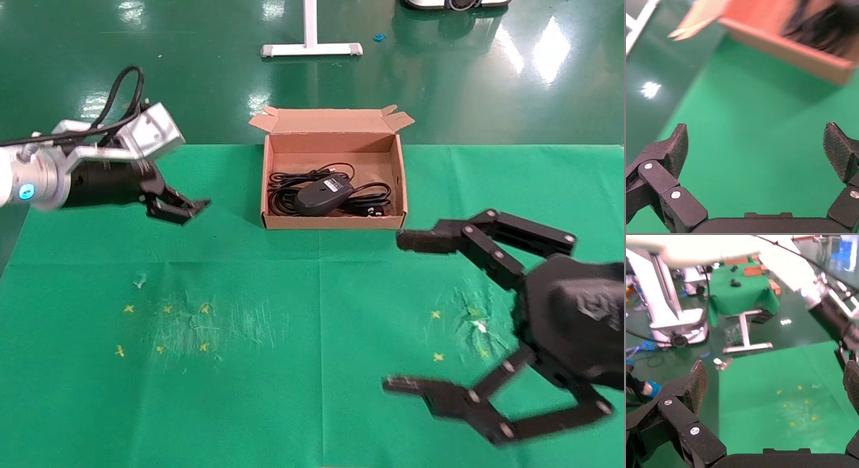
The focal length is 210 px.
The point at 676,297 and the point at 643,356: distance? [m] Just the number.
0.74
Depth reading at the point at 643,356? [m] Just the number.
2.41
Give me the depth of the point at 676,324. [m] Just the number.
2.35
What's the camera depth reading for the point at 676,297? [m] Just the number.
2.41
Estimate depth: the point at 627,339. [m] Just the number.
2.78
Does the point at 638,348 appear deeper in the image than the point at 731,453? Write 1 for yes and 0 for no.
1
